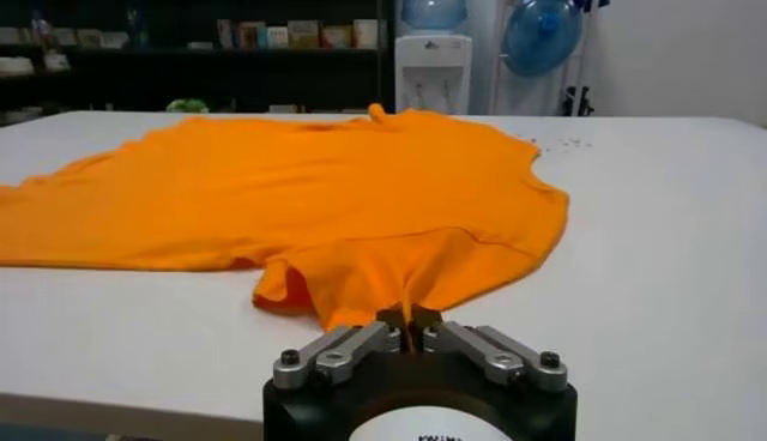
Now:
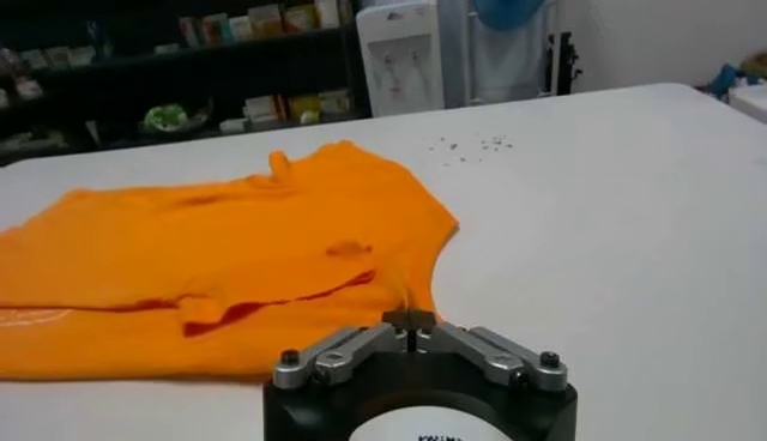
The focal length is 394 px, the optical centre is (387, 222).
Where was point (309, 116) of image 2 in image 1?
hidden
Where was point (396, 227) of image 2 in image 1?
[506, 188]
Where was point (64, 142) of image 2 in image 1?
hidden
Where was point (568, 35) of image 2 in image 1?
[586, 89]
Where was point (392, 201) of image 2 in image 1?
[493, 171]
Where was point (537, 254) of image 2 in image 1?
[655, 218]
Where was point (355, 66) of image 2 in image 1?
[382, 89]
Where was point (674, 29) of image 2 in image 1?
[679, 98]
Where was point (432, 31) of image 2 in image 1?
[464, 65]
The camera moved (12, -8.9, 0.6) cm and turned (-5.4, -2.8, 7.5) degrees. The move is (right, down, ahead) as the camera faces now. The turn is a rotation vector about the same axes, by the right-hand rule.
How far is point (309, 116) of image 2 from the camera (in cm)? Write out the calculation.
In image 1: hidden, so can't triangulate
Depth ≈ 179.2 cm
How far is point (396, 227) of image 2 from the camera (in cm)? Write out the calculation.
In image 1: (506, 188)
Lens distortion: small
Without the rotation = (506, 188) rotated by (5.4, 2.8, -7.5) degrees = (521, 132)
Shift in x = 521 - 396 = 125 px
Pixels from centre = 521 - 387 = 134 px
Depth = (focal length × move right - pixels from centre × move ahead) / shift = (394 × 12 - 134 × 0.6) / 125 = (4728 - 80.4) / 125 = 4647.6 / 125 = 37.2 cm
